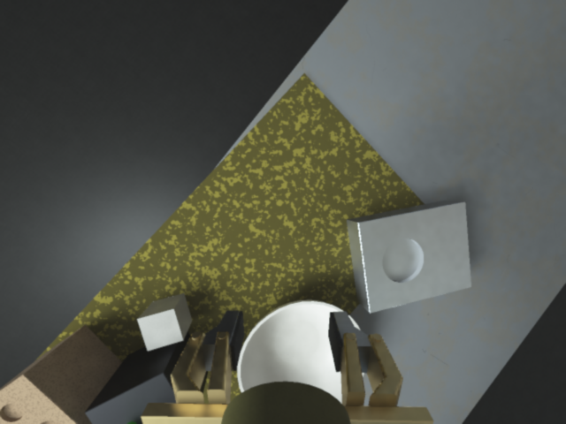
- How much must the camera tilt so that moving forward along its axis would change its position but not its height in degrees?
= 80
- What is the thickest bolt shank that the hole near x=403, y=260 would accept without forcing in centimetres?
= 5.4
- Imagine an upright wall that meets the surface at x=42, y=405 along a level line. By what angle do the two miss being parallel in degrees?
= 90
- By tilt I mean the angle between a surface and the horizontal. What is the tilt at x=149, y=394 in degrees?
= 0
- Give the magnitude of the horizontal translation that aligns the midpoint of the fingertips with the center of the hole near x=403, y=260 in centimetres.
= 15.6
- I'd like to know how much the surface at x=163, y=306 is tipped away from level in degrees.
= 90
